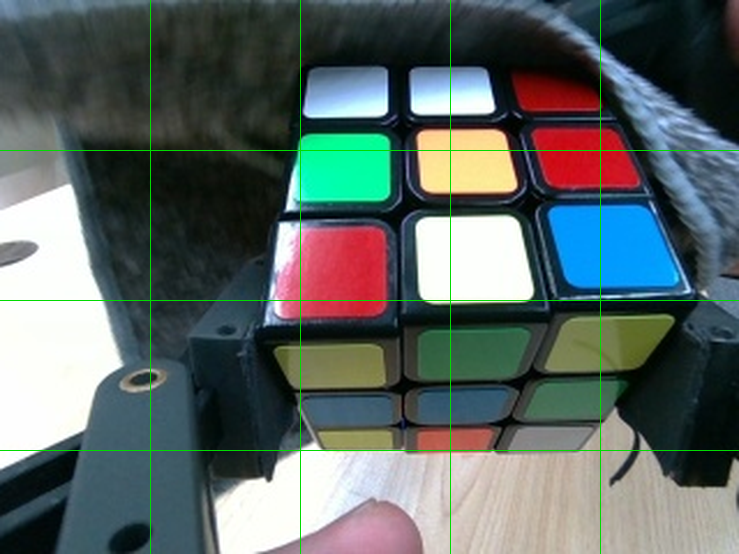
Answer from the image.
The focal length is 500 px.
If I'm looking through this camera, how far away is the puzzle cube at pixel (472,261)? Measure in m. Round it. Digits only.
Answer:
0.08
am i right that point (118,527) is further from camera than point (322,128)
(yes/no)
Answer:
No
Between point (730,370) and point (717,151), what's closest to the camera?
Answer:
point (730,370)
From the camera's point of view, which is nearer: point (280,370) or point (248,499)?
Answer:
point (280,370)
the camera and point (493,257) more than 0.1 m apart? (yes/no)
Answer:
No
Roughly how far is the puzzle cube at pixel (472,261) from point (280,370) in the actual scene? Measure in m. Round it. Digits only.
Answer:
0.03
